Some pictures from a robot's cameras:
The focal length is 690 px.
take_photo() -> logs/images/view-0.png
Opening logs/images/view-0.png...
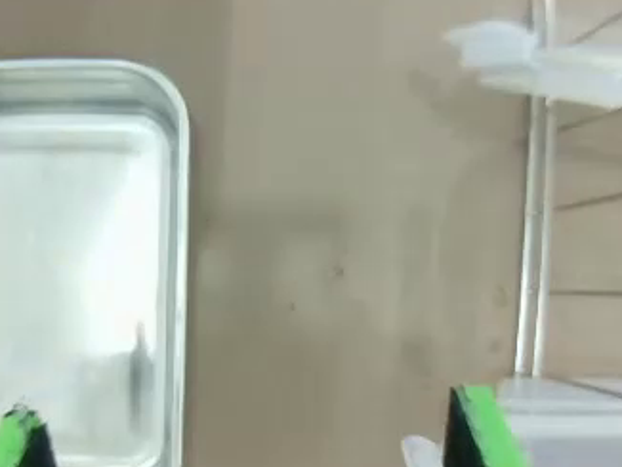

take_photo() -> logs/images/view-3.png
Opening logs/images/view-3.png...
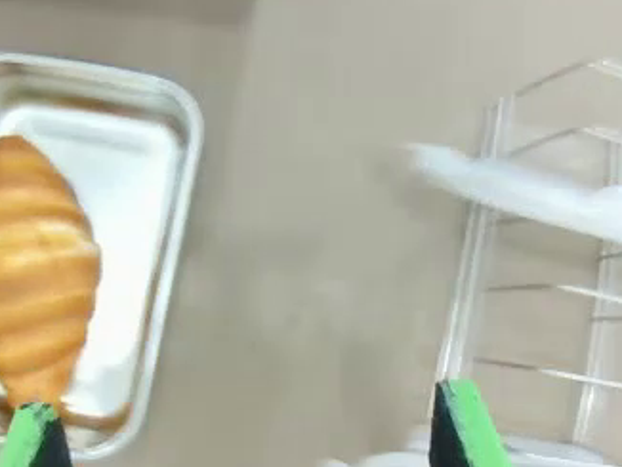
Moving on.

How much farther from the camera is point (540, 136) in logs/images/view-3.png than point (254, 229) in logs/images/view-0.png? 3.0 inches
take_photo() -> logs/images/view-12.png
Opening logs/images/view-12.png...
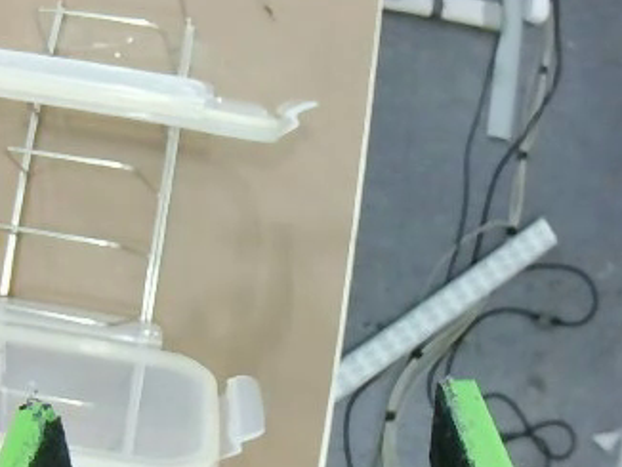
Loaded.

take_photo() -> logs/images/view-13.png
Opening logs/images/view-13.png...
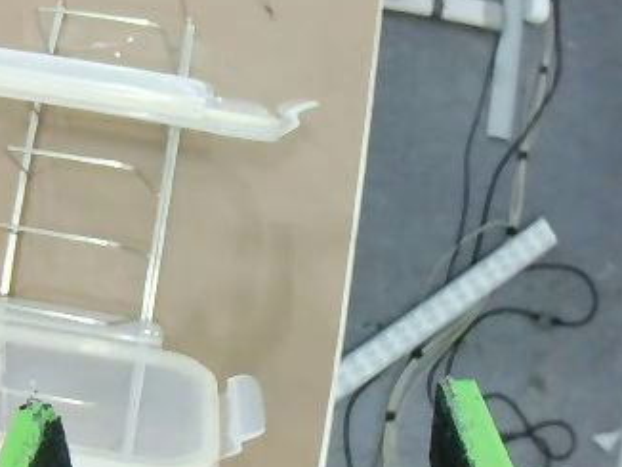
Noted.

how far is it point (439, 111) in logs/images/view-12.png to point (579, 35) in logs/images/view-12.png 16.4 inches
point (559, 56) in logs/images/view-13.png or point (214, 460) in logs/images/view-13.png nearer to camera Point (214, 460) in logs/images/view-13.png
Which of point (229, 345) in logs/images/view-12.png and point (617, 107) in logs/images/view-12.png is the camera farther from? Point (617, 107) in logs/images/view-12.png
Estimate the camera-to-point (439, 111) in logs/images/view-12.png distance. 54.2 inches
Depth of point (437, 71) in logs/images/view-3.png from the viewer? 15.2 inches
